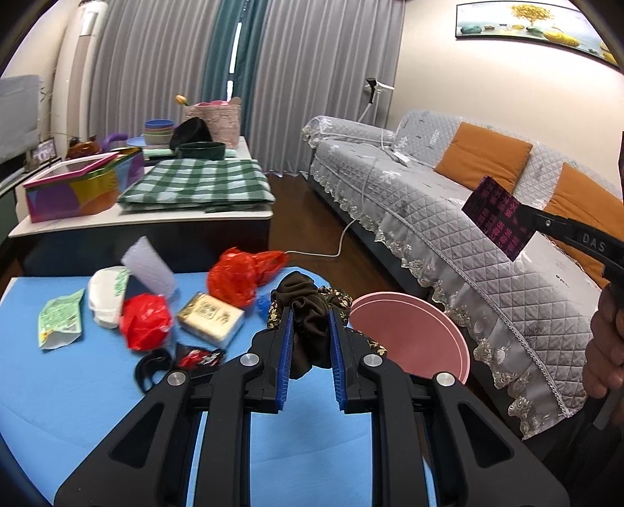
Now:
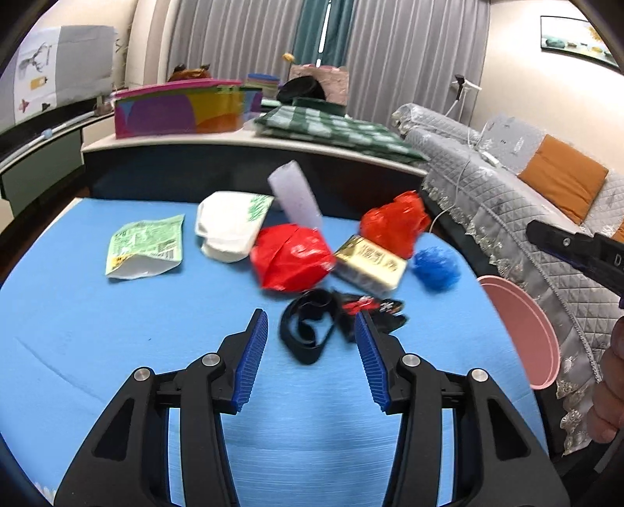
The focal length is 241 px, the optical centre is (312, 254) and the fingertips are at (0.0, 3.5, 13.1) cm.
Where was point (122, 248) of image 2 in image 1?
[46, 324]
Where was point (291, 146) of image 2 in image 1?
[143, 219]
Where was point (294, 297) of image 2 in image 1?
[145, 355]
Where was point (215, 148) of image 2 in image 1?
[92, 230]
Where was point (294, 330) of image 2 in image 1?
[146, 380]
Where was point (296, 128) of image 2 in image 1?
[148, 201]
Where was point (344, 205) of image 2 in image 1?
[211, 254]
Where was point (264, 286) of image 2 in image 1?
[130, 347]
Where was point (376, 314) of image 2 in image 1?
[199, 365]
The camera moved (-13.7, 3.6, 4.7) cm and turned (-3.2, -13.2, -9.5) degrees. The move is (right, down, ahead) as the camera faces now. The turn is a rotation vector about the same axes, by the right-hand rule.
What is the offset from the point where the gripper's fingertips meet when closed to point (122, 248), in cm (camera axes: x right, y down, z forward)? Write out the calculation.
Same point in image 1: (46, 324)
Lens distortion: too large to triangulate
Depth ≈ 20.6 cm
Right of the camera ≈ -21.1 cm
Down from the camera ≈ -0.7 cm
Offset = (right, down, depth) - fingertips = (-21.1, -0.7, 20.6) - (0.0, 3.5, 13.1) = (-21.1, -4.2, 7.5) cm
Between the fingers? no
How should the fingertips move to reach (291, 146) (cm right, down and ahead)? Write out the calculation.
Same point in image 1: (143, 219)
Lens distortion: too large to triangulate
Depth ≈ 28.7 cm
Right of the camera ≈ -2.6 cm
Down from the camera ≈ -14.0 cm
Offset = (right, down, depth) - fingertips = (-2.6, -14.0, 28.7) - (0.0, 3.5, 13.1) = (-2.6, -17.5, 15.6) cm
Between the fingers? no
